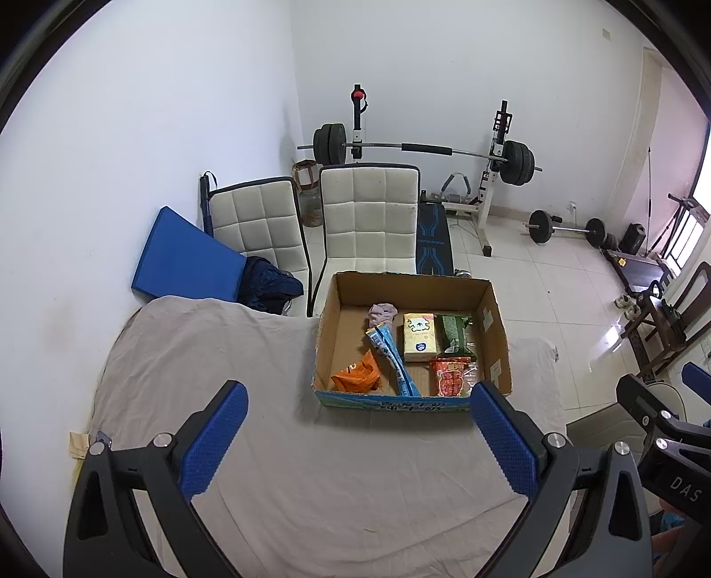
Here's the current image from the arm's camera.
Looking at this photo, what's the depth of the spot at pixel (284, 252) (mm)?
1101 mm

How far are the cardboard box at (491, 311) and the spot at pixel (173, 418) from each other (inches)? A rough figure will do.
28 in

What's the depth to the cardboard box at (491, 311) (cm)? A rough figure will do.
51 cm

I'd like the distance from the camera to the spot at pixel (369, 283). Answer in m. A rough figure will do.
0.56 m

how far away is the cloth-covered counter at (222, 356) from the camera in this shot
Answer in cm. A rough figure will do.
55 cm

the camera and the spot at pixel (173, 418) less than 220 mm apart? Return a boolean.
False

